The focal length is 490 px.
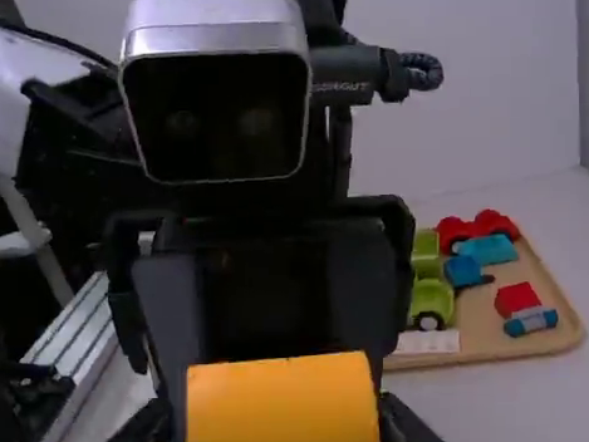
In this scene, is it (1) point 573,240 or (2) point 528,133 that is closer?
(1) point 573,240

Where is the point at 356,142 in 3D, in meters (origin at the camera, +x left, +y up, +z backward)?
(-0.096, 0.123, -0.787)

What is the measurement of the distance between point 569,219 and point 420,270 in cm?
23.4

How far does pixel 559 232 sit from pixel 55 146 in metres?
0.602

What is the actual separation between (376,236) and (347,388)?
66 millimetres

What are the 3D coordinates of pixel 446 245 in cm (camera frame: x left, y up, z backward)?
(-19.1, -3.2, -63.0)

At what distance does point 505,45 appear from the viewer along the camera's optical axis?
721 millimetres

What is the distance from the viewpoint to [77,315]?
681 mm

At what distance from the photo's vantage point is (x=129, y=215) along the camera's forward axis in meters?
0.157

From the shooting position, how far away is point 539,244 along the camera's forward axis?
61.7 cm

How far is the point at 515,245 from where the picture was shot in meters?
0.618

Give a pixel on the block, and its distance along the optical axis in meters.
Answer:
(284, 420), 0.078 meters

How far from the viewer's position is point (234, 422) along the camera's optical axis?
0.077m

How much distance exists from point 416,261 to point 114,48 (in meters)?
0.547

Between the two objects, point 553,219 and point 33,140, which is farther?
point 553,219

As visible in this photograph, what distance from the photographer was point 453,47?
2.377 ft

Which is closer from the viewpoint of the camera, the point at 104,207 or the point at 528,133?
the point at 104,207

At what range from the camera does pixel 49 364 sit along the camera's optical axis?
1.743 ft
